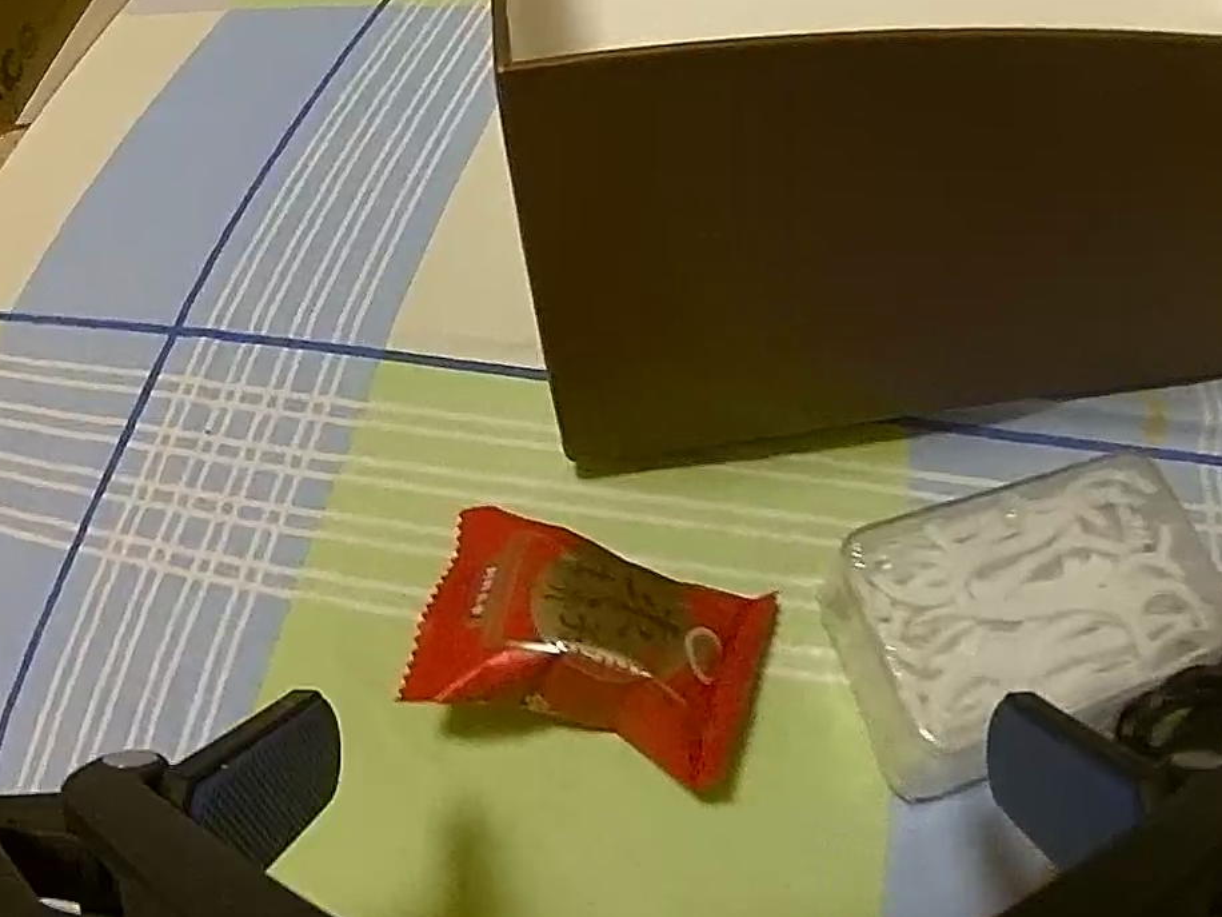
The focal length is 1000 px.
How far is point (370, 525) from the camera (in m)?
0.240
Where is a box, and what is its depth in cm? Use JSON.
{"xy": [1058, 239], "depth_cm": 19.5}
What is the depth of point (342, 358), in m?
0.268
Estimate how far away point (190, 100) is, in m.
0.335
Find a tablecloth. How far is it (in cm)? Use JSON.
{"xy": [178, 466], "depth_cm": 25.1}
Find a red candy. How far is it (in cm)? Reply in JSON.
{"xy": [591, 646], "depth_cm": 19.3}
